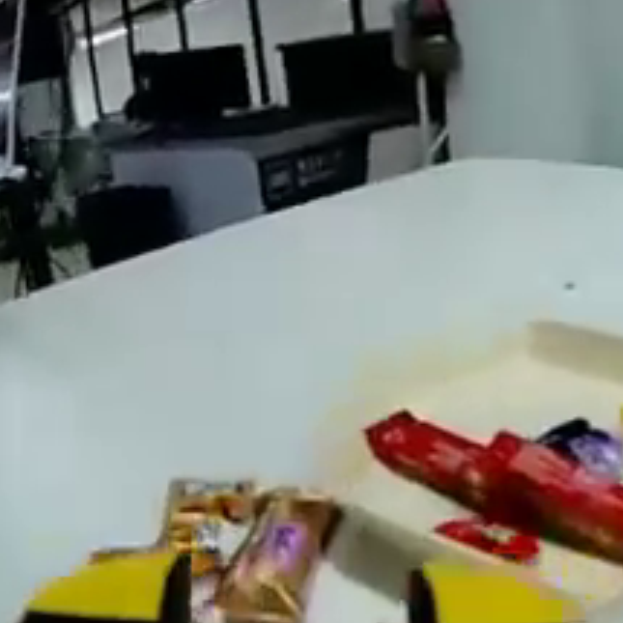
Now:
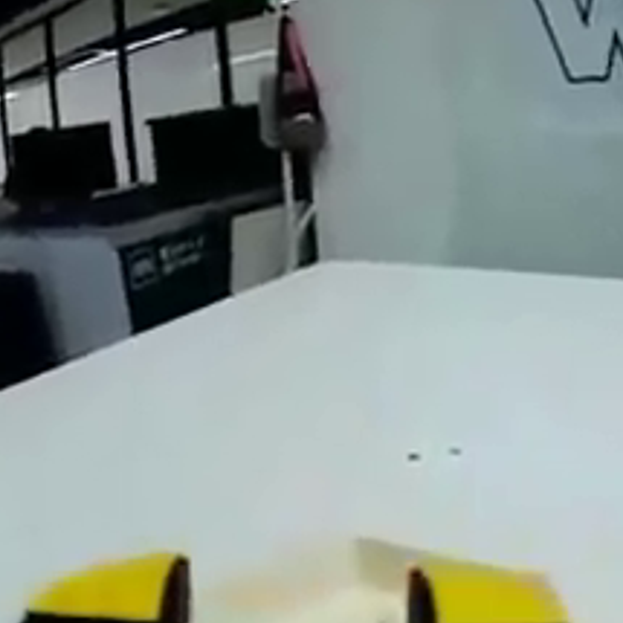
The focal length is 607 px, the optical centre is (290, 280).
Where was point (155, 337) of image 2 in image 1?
[310, 208]
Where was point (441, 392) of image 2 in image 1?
[586, 248]
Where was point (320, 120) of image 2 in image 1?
[453, 42]
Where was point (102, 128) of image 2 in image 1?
[234, 50]
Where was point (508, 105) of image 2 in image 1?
out of view
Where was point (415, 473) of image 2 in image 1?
[568, 299]
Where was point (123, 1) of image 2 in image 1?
out of view
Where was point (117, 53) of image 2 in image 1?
out of view
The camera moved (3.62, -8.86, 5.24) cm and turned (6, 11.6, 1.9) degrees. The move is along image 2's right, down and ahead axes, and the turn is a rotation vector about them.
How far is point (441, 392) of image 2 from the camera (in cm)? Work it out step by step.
In image 1: (586, 248)
Lens distortion: too large to triangulate
Depth ≈ 57.7 cm
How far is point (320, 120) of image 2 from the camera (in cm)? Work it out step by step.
In image 1: (453, 42)
Lens distortion: too large to triangulate
Depth ≈ 256.1 cm
